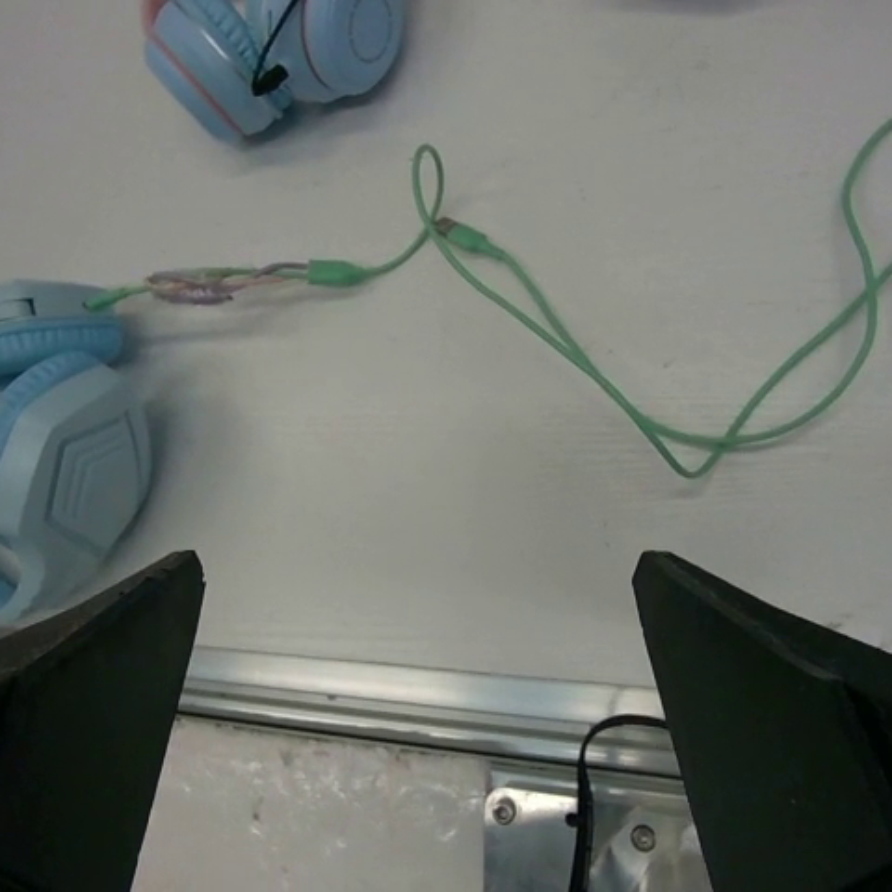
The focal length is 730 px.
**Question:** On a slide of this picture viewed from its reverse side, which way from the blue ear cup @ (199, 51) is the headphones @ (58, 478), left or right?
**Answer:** right

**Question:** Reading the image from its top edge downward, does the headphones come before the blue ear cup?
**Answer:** no

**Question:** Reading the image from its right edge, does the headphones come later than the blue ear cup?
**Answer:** yes

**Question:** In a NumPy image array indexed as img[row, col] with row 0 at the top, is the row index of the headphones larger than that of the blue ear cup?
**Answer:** yes

